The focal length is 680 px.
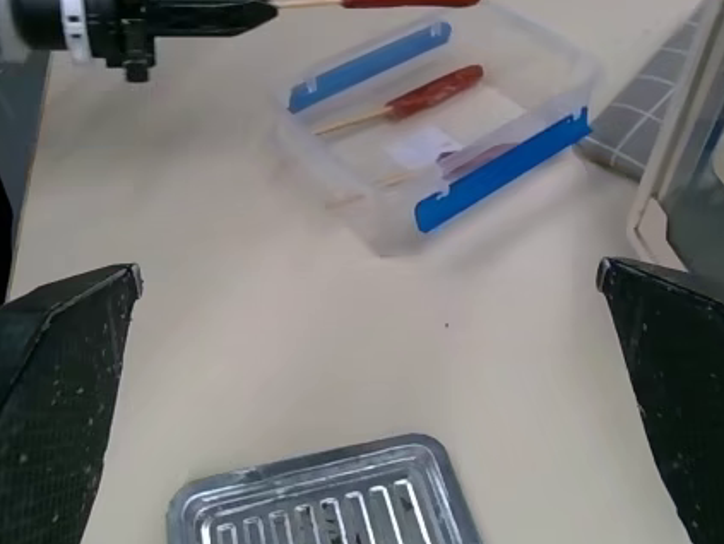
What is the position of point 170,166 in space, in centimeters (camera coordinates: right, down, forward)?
(-13.6, -7.5, 47.2)

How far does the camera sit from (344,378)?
36.8 centimetres

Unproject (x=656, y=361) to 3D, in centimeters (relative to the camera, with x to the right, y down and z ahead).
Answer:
(3.8, 1.2, 9.0)

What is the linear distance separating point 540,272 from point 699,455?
0.341 m

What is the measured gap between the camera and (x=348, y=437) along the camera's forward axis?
348mm

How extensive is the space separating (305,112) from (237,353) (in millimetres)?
182

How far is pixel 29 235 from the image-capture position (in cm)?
42.6

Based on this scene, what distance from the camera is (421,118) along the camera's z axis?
0.502 m

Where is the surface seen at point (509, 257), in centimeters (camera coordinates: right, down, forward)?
(9.0, -0.9, 42.0)

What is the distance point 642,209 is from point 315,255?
0.631 ft

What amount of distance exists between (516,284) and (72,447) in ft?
1.158

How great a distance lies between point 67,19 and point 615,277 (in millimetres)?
348

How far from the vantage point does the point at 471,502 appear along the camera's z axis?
32.5 cm

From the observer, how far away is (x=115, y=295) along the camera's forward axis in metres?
0.091

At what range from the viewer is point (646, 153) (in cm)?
45.3

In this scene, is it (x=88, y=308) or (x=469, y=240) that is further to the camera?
(x=469, y=240)

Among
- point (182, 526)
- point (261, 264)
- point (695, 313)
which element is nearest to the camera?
point (695, 313)

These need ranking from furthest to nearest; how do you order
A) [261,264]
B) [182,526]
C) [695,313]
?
[261,264] > [182,526] > [695,313]

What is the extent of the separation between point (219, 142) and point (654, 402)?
1.435ft

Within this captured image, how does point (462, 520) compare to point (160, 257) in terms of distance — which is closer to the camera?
point (462, 520)

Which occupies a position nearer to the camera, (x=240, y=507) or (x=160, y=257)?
(x=240, y=507)

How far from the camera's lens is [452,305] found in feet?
1.305

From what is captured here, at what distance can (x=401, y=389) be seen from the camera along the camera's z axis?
0.364 metres
